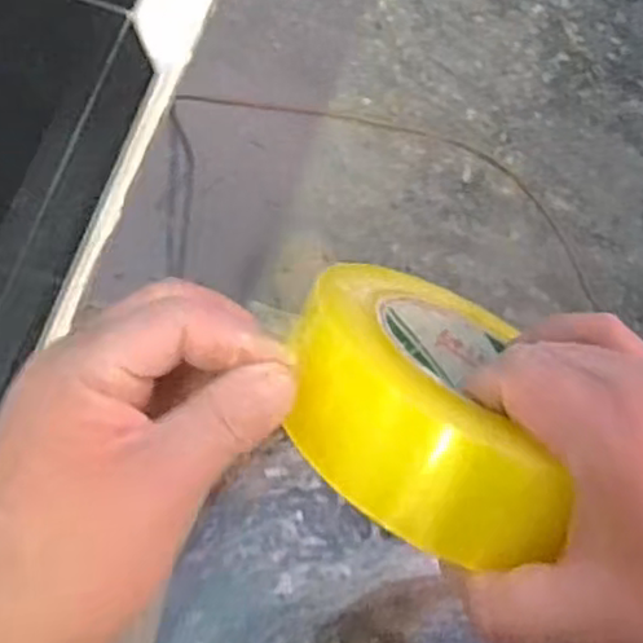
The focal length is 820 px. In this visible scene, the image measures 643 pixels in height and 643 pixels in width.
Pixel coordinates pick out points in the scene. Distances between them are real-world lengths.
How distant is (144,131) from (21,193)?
0.086m

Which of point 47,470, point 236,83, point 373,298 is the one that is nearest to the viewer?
point 47,470

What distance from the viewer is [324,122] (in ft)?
4.659

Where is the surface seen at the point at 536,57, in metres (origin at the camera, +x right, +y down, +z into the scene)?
(0.397, -0.484, 1.423)

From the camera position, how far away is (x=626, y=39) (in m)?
1.416

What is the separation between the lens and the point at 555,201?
142.2 cm

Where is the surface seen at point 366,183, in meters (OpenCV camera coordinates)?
(0.081, -0.247, 1.423)

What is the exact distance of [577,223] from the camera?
1417 millimetres

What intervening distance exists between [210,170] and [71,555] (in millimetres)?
1218

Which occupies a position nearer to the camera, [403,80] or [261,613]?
[261,613]

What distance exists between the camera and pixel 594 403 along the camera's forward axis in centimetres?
27.0

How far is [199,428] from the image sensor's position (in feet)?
0.917

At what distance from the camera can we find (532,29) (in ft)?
4.660

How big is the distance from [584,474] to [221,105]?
1246 millimetres

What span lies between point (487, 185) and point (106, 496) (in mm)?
1236

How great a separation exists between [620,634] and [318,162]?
121.1 centimetres

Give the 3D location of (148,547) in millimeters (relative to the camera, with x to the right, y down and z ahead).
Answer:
(-50, 63, 270)

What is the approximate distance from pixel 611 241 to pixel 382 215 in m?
0.406

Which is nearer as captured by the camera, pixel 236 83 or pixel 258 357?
pixel 258 357

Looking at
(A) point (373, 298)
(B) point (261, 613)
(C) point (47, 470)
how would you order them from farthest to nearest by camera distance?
(B) point (261, 613) > (A) point (373, 298) > (C) point (47, 470)

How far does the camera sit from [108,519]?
0.266m

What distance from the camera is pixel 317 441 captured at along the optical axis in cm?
29.8

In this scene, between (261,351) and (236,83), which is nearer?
(261,351)
